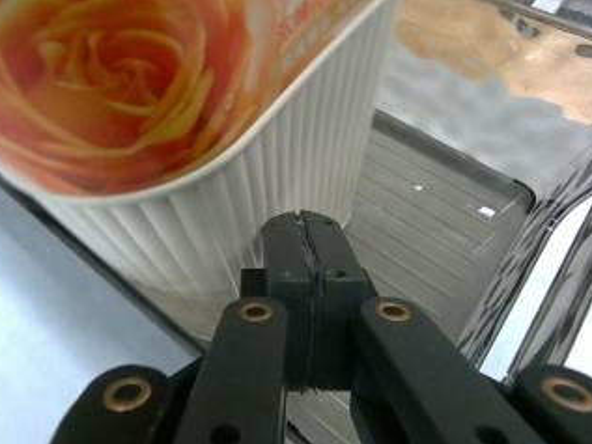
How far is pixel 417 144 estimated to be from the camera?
0.21m

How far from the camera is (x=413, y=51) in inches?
7.10

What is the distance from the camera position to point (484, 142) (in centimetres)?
19.4

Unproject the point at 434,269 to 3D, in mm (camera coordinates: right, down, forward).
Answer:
(59, 20, 179)

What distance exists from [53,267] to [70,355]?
0.138ft

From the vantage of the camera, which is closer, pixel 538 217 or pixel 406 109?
pixel 538 217

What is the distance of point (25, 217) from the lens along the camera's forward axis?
188 millimetres

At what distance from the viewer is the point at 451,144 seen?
0.21 meters

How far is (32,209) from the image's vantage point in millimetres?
190

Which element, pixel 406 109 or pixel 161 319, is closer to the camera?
pixel 161 319

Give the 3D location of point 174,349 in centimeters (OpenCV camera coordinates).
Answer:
(-5.0, 5.2, 16.2)

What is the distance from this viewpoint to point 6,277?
6.87 inches

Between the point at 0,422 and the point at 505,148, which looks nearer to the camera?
the point at 0,422

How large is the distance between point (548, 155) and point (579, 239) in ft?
0.25

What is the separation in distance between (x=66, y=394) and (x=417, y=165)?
18.5 cm

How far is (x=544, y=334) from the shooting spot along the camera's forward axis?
10.3 cm

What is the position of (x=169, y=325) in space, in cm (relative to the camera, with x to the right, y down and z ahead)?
(-5.3, 4.3, 16.5)

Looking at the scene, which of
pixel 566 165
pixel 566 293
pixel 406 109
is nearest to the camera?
pixel 566 293

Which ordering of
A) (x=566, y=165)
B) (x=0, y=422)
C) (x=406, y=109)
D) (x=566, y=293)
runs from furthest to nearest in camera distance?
(x=406, y=109) > (x=566, y=165) > (x=0, y=422) > (x=566, y=293)

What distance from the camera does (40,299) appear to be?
0.17 m

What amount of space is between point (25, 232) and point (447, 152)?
0.686ft

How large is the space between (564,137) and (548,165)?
0.052ft

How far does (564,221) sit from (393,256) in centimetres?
6.3
